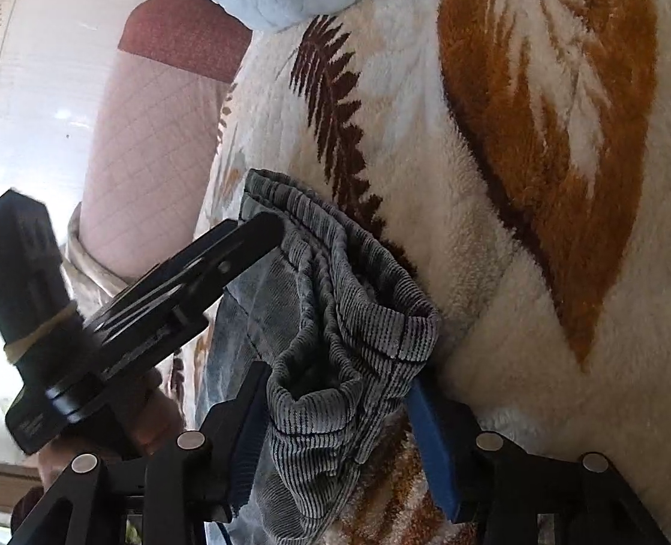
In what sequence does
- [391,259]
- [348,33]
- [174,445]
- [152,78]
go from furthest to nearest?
[152,78]
[348,33]
[391,259]
[174,445]

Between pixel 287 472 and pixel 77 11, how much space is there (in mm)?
839

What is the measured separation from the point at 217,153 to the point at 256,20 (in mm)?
179

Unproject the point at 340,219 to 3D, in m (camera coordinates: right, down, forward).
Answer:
(0.002, -0.022, 0.151)

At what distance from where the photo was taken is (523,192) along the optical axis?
3.52 inches

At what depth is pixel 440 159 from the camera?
0.116 metres

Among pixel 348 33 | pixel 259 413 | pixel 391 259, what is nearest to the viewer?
pixel 259 413

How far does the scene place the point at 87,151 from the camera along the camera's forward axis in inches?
25.12

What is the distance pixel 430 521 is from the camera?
0.311ft

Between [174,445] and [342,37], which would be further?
[342,37]

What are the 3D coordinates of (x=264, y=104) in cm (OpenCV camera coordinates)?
(-6.0, -14.4, 28.9)

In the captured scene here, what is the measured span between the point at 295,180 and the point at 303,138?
2.9 centimetres

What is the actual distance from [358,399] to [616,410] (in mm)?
72

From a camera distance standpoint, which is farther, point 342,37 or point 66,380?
point 342,37

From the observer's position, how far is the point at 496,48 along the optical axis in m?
0.096

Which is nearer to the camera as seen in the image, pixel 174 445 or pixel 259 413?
pixel 174 445

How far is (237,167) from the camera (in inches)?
12.64

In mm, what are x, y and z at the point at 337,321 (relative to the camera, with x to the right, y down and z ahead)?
(1, 17, 124)

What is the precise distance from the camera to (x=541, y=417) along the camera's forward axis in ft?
0.252

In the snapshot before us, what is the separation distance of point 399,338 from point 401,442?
41 millimetres

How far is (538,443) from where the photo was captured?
0.249ft

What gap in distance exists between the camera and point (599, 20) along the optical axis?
63 millimetres

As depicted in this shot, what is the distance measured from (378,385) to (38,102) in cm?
85.5
